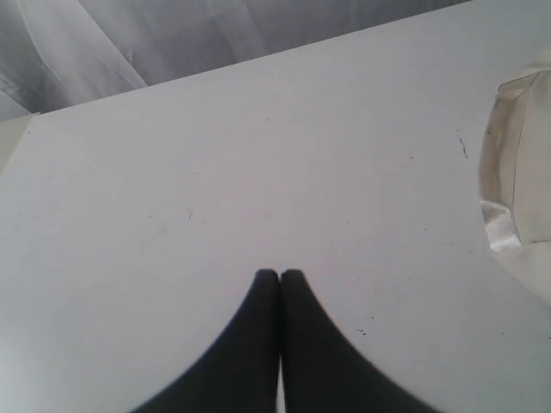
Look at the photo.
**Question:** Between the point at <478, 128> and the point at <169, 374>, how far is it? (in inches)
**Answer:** 16.2 inches

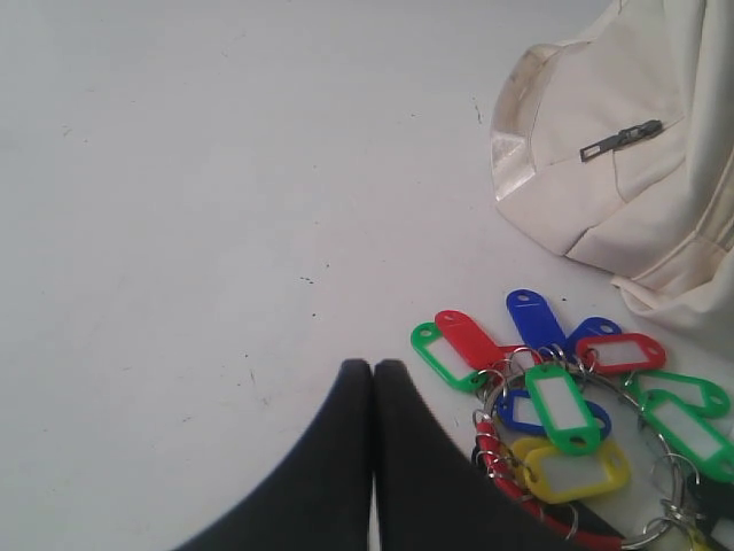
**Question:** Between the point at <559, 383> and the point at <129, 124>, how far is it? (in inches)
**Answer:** 14.8 inches

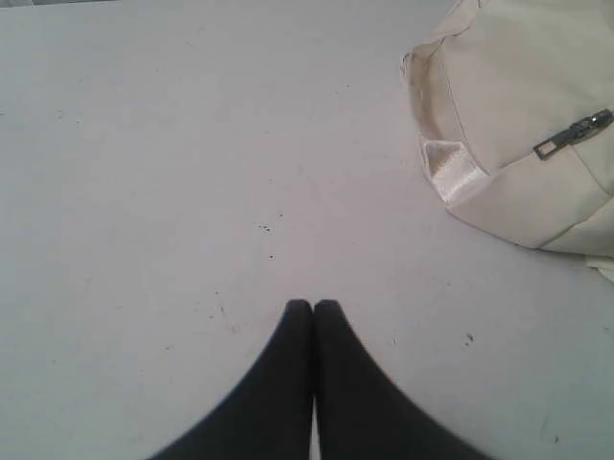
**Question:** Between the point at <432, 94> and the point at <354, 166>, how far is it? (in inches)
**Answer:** 3.3 inches

